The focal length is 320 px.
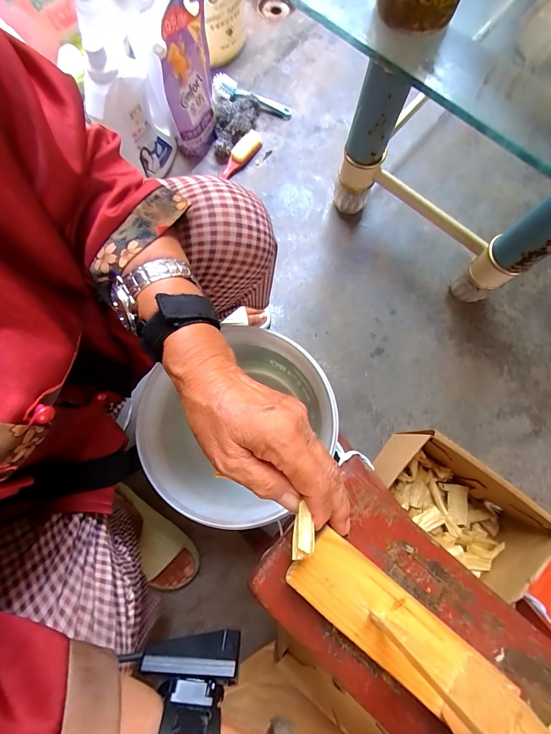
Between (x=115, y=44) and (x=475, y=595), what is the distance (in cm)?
96.4

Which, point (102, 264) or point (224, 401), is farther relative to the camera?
point (102, 264)

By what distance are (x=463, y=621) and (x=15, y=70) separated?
45.6cm

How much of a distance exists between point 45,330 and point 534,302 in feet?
2.896

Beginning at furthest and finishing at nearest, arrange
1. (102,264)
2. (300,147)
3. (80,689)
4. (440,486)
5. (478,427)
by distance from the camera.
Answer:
(300,147), (478,427), (440,486), (102,264), (80,689)

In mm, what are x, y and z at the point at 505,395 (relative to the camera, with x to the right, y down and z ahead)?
(485, 61, 682)

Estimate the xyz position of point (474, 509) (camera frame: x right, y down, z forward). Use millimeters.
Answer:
(300, 215, 488)

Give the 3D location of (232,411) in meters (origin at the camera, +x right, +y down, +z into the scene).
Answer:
(-0.028, 0.029, 0.207)

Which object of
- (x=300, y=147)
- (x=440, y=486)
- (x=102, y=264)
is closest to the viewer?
(x=102, y=264)

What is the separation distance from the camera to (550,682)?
0.735 feet

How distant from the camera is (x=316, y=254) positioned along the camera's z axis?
29.17 inches

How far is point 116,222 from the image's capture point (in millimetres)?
247

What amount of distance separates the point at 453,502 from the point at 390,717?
320 mm

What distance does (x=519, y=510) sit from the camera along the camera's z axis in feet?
1.414

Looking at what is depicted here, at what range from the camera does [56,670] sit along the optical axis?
0.632 ft

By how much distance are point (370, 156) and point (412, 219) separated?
20.0 cm

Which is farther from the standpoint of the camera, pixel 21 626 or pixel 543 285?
pixel 543 285

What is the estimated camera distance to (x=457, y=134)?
706 mm

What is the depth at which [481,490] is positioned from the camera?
460mm

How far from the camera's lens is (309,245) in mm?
740

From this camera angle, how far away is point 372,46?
0.910 feet

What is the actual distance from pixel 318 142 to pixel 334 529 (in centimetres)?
84.8

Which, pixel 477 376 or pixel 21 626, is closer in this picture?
pixel 21 626
